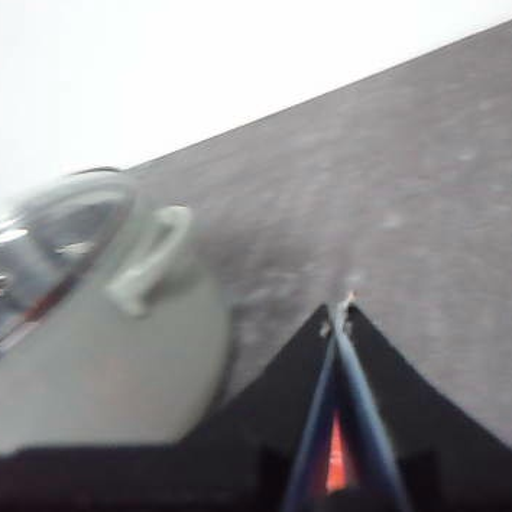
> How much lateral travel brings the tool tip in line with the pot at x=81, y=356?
The off-center distance of the pot at x=81, y=356 from the gripper centerline is 13.1 cm left.
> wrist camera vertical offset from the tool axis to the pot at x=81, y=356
The gripper's vertical error to the pot at x=81, y=356, expressed in its own frame, is 12.7 cm down.
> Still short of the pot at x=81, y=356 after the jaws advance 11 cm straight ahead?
yes
